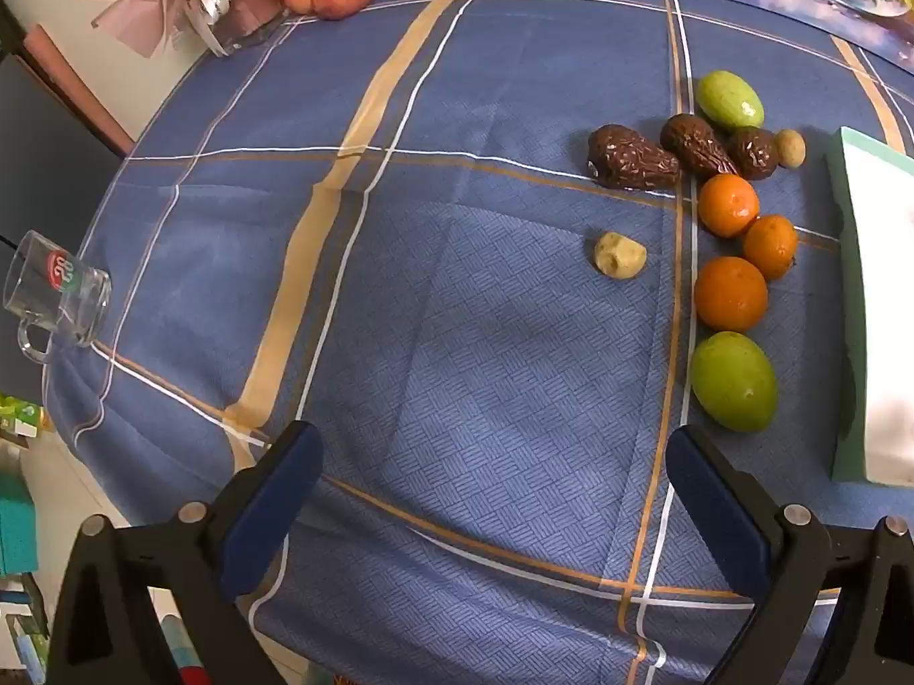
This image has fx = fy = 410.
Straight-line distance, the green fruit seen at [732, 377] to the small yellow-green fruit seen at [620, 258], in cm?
Estimated: 7.7 cm.

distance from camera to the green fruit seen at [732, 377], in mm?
The green fruit seen at [732, 377] sits about 150 mm away.

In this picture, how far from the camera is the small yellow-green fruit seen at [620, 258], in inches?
Depth: 7.5 in.

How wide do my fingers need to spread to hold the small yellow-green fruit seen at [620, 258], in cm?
My estimate is 2.5 cm.

